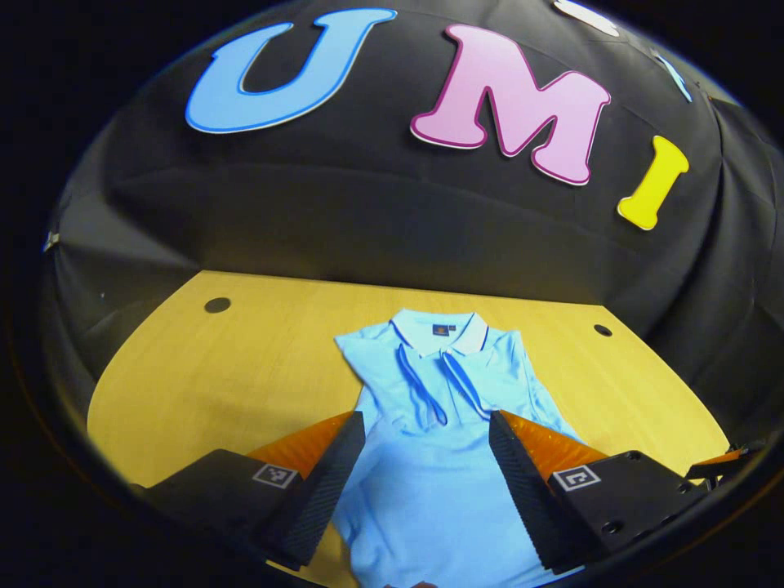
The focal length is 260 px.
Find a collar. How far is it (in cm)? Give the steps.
Pixel: (411, 321)
Endpoints: (397, 331), (486, 337)
Size in pixels = √((486 − 397)² + (337 − 331)²) = 89 px
Real size ≈ 14.9 cm
Depth = focal length × real size / size in pixels = 260 × 14.9 / 89 = 43.5 cm
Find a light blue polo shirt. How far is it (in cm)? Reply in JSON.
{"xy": [429, 468], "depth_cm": 21.3}
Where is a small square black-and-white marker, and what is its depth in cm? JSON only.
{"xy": [273, 474], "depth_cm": 5.9}
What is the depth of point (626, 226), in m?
0.457
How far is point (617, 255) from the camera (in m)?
0.515
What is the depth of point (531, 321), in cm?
51.7
